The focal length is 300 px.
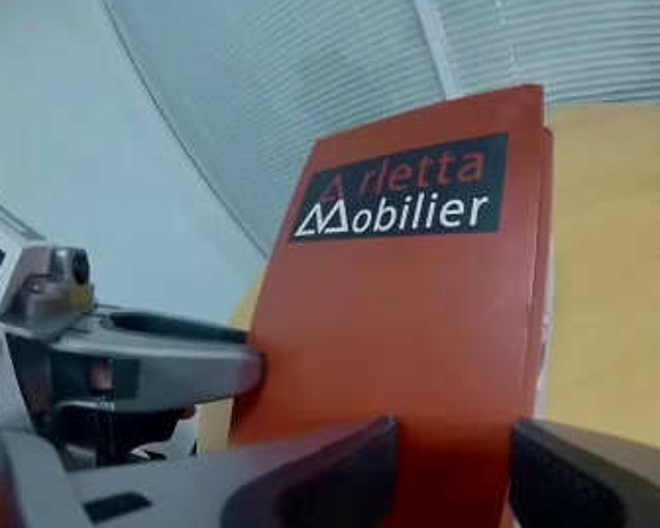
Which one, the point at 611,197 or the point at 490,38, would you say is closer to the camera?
the point at 611,197

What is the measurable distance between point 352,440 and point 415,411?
2.9cm

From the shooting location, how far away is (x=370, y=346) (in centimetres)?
11.8

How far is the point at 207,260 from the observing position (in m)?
1.432

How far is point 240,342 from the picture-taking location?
204 mm

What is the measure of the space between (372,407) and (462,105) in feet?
0.468

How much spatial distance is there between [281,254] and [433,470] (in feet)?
0.414

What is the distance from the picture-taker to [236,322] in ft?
1.666

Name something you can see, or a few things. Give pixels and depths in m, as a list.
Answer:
- red book (405, 291): 0.114 m

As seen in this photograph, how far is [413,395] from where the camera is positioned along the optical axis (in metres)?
0.102

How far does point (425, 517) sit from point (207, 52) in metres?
1.264

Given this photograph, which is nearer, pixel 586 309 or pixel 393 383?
pixel 393 383

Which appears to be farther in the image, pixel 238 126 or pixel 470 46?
pixel 238 126

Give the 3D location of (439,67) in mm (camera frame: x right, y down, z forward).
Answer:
(242, -516, 649)

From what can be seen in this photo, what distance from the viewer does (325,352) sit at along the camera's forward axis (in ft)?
0.435

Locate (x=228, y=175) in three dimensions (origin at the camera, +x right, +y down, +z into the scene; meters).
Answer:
(-0.440, -0.364, 1.301)

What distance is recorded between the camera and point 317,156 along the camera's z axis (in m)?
0.176

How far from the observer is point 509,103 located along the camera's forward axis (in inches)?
4.20
